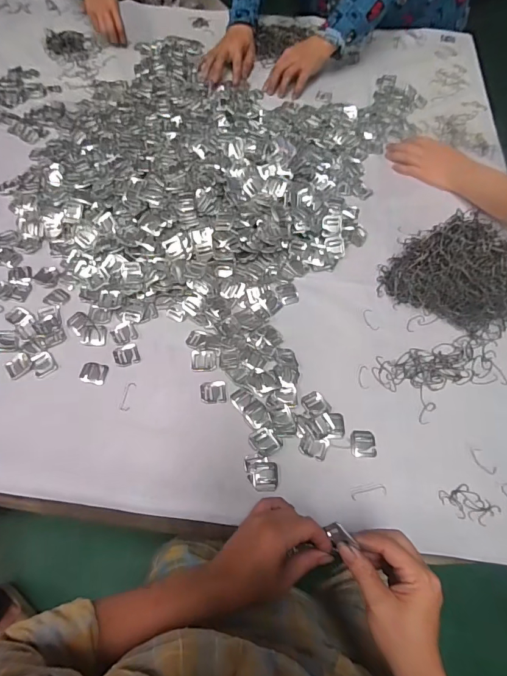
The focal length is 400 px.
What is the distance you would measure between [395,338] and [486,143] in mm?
526

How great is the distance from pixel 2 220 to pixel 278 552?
67.7 cm

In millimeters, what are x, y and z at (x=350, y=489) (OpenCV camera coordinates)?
(118, 189, 488)

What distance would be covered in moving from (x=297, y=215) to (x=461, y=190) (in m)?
0.32

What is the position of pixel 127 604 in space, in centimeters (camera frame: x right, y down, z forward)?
(-11.1, 23.6, 32.7)

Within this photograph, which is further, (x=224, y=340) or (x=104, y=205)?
(x=104, y=205)

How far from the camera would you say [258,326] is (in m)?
0.59

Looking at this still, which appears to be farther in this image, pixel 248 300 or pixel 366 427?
pixel 248 300

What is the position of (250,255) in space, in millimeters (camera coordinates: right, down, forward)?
(-7, -125, 644)

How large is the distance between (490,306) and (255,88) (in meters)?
0.69

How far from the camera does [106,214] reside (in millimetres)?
656

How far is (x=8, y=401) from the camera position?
1.676 ft

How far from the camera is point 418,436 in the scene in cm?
53.2

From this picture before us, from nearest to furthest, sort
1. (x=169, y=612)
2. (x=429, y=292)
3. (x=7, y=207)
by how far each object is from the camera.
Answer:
(x=169, y=612) < (x=429, y=292) < (x=7, y=207)

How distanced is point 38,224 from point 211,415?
1.439 ft

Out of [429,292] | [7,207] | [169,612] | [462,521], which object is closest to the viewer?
[169,612]

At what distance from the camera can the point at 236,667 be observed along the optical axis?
239 mm

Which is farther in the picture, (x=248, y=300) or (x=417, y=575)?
(x=248, y=300)

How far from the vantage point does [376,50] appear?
41.32 inches

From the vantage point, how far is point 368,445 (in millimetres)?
519

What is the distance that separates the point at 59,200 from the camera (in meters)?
0.68

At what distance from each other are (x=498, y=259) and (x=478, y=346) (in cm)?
13.1

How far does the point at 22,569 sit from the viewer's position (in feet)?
3.43
